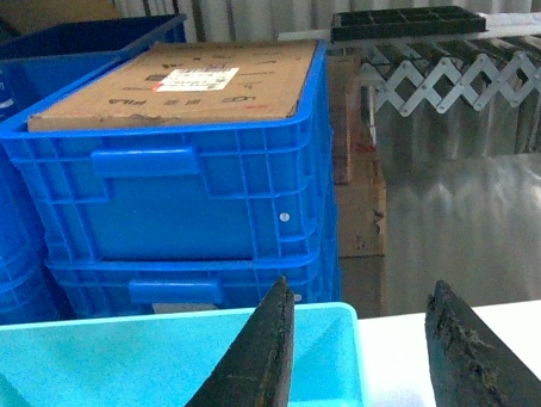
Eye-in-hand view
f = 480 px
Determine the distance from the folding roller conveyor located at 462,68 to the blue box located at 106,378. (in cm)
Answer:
~125.8 cm
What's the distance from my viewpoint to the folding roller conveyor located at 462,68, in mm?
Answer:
About 1324 mm.
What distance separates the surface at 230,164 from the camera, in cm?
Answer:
Around 47.7 cm.
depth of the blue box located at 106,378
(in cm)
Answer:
Approximately 42.1 cm.
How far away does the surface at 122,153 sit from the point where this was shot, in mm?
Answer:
I'd estimate 475 mm.
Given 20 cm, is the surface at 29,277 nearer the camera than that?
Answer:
no
